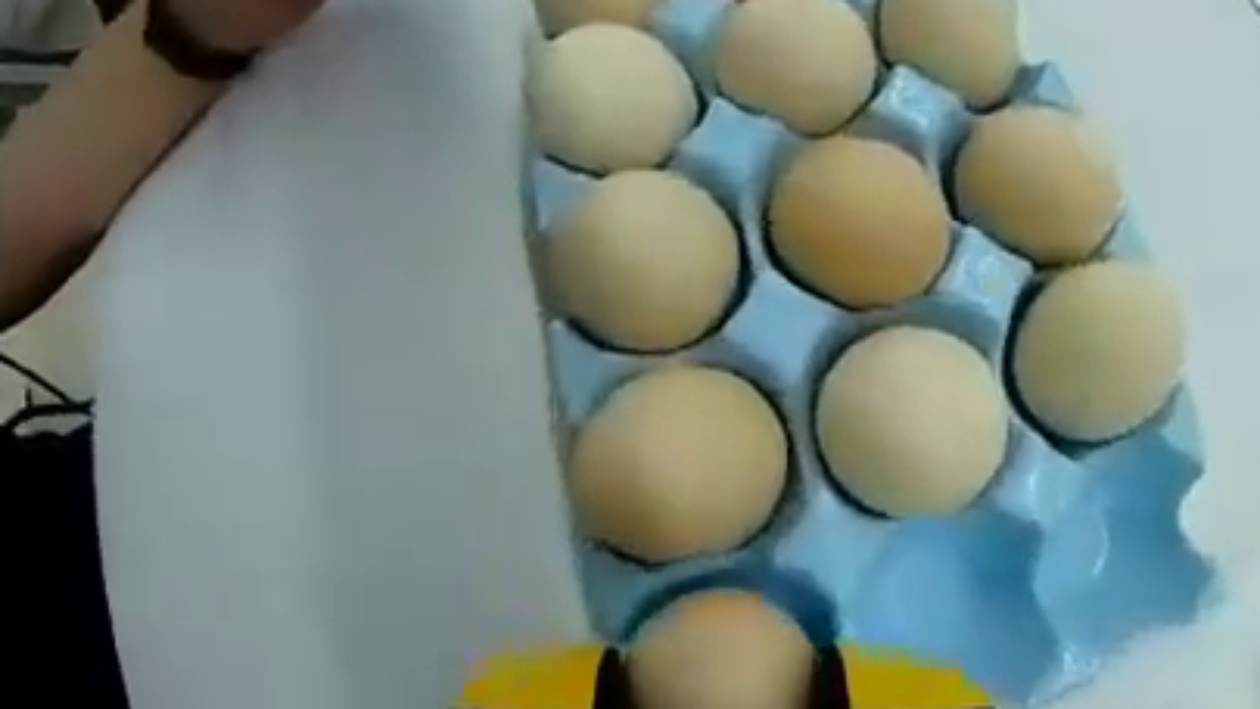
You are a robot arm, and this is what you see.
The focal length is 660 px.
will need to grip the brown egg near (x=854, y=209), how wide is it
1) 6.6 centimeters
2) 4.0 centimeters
2)

